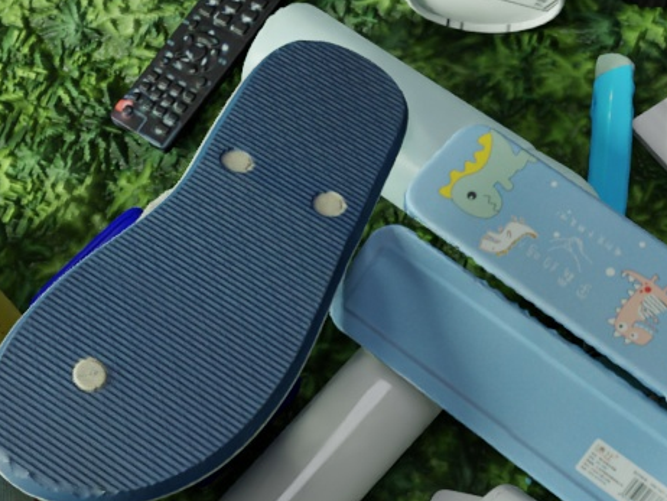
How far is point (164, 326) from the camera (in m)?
0.655
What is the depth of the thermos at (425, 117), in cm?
71.1
